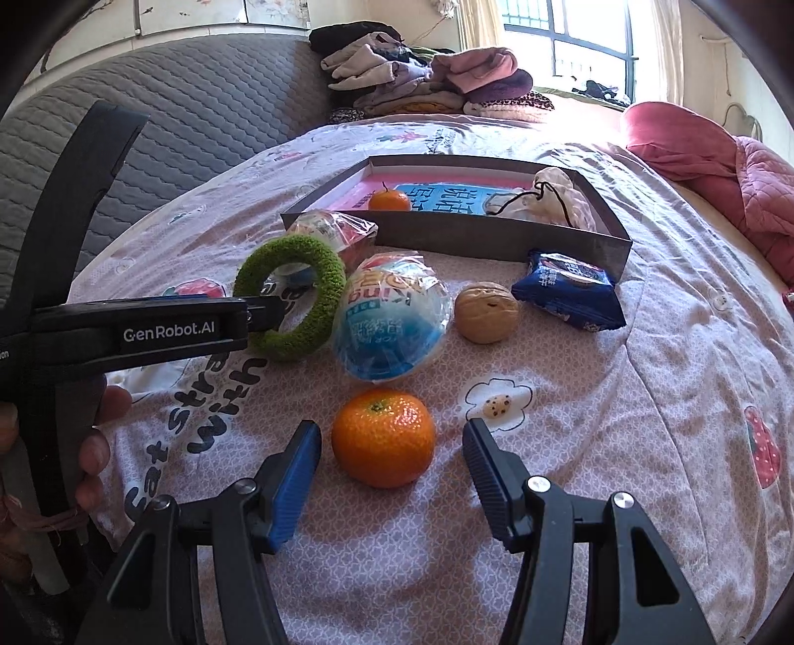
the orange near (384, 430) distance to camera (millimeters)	105
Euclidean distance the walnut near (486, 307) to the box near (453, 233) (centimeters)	10
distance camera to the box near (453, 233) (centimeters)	22
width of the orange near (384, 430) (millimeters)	39
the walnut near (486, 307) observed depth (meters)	0.14
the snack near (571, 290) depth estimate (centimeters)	14
